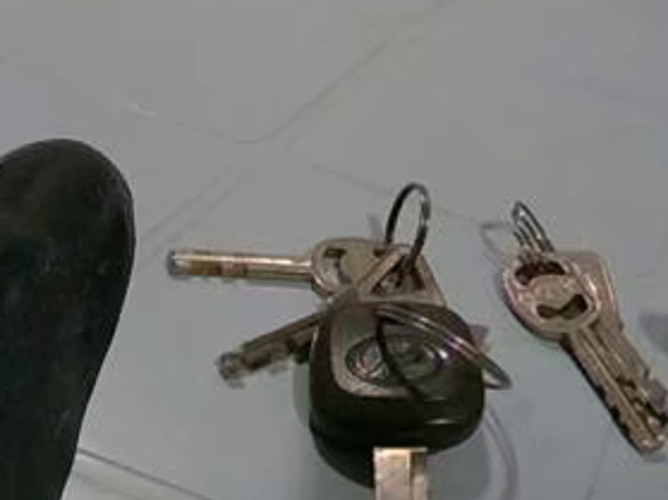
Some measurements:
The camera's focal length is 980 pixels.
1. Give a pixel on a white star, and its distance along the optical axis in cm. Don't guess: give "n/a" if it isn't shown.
n/a
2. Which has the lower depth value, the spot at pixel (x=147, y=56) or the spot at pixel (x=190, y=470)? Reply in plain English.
The spot at pixel (x=190, y=470), by the look of it.
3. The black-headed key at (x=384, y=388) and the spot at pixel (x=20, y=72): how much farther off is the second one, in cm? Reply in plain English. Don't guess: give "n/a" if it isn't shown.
8.2 centimetres, approximately.
